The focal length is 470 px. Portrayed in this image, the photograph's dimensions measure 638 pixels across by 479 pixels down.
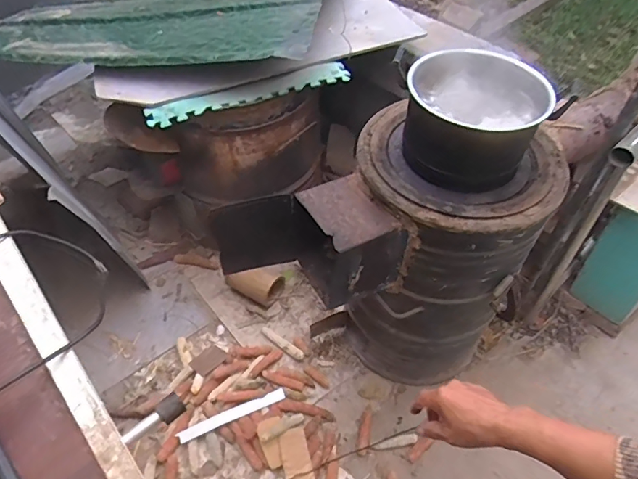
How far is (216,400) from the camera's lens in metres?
1.382

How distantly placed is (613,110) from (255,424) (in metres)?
1.245

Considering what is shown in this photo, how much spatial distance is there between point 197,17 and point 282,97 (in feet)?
1.158

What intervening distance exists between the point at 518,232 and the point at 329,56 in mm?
773

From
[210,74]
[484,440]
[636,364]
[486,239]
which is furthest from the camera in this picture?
[636,364]

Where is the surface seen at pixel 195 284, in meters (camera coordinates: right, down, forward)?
(-0.445, 0.161, 1.693)

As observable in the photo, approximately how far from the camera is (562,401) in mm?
1405

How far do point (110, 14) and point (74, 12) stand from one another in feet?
0.503

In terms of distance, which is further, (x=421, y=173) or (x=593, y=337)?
(x=593, y=337)

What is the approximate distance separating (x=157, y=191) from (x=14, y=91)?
61.19 inches

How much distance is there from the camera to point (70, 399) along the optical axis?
1.922ft

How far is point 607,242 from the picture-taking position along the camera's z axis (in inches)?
51.33

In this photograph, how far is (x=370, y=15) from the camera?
5.050 feet

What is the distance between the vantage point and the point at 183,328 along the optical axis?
1.587 meters

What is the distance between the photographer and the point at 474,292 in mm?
1077

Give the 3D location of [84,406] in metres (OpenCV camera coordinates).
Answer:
(-0.290, 0.205, 0.580)

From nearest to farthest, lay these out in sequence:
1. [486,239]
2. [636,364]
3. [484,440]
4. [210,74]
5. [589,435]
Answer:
1. [589,435]
2. [484,440]
3. [486,239]
4. [210,74]
5. [636,364]

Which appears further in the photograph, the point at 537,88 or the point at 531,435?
the point at 537,88

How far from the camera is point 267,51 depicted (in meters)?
1.182

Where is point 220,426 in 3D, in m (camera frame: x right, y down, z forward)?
(-0.283, 0.538, 1.354)

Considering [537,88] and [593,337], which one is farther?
[593,337]

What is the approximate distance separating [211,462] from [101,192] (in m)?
1.312

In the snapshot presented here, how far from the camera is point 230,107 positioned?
1.275 meters
